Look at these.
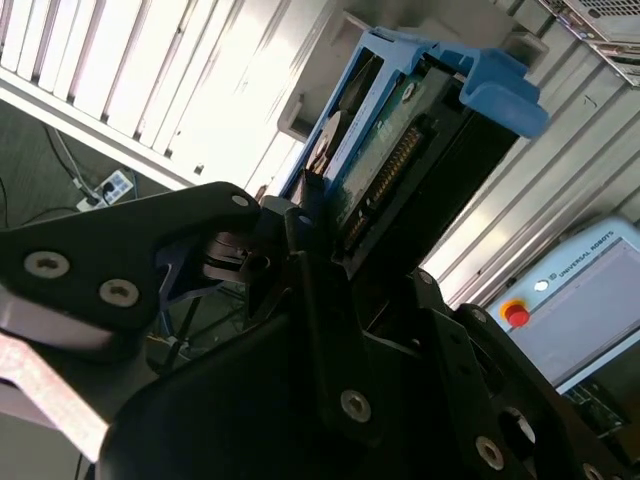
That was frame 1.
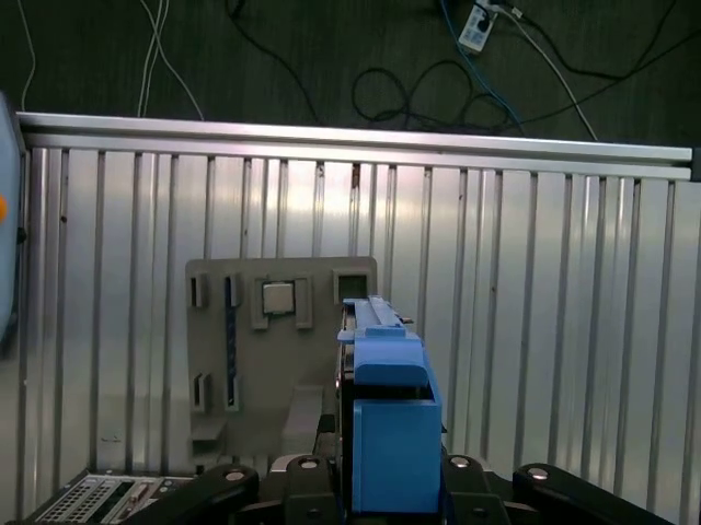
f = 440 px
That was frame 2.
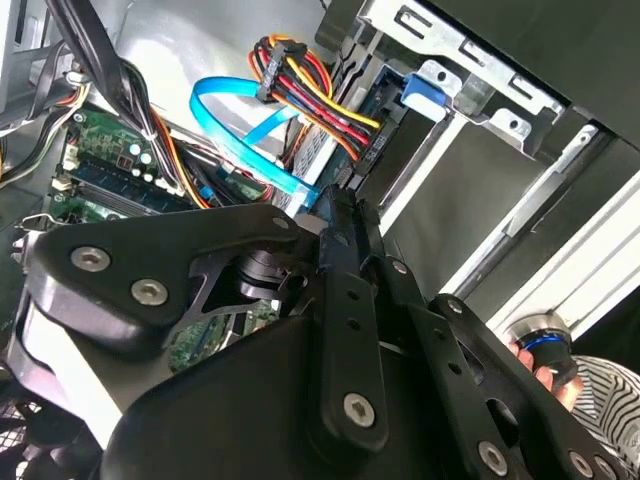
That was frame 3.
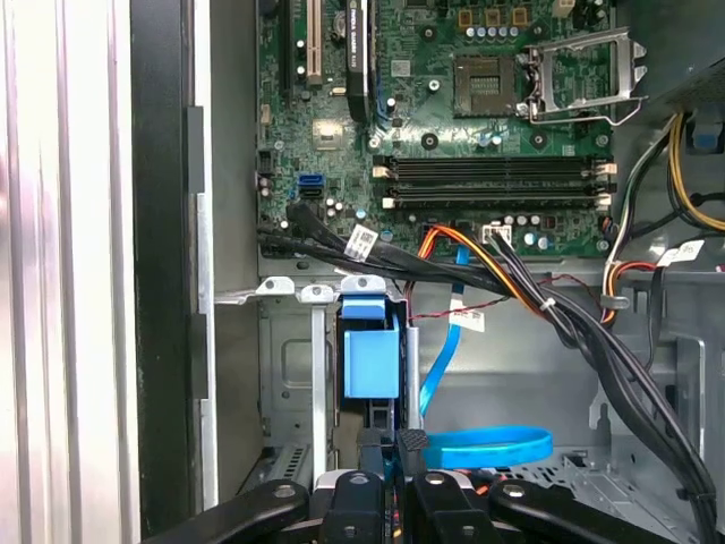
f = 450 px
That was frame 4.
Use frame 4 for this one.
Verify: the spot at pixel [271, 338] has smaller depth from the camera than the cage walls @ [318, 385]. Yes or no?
No
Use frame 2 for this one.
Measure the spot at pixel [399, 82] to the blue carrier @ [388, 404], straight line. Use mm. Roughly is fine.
1356 mm
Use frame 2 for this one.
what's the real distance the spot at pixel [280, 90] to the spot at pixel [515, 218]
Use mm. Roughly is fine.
1031 mm
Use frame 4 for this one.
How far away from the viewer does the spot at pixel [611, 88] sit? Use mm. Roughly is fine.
298 mm
